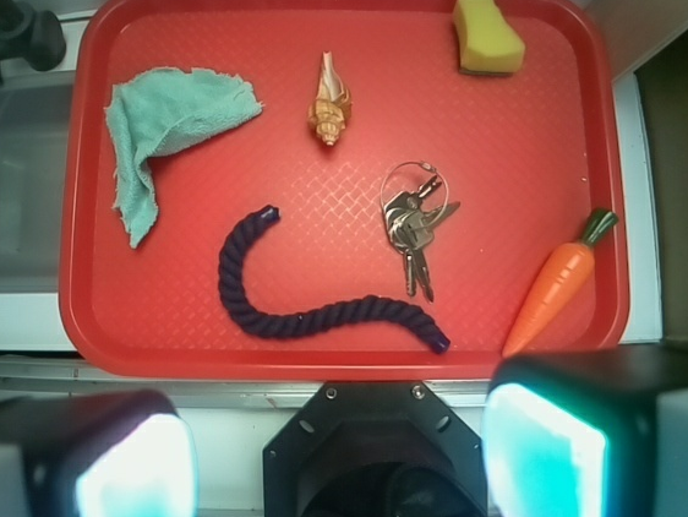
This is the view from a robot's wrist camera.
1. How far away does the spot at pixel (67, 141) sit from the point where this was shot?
approximately 301 millimeters
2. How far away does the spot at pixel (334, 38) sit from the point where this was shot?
approximately 313 millimeters
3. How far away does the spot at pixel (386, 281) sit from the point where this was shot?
approximately 290 millimeters
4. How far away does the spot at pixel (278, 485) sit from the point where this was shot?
approximately 259 millimeters
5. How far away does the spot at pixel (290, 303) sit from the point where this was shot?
approximately 286 millimeters
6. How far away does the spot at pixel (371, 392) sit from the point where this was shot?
approximately 269 millimeters
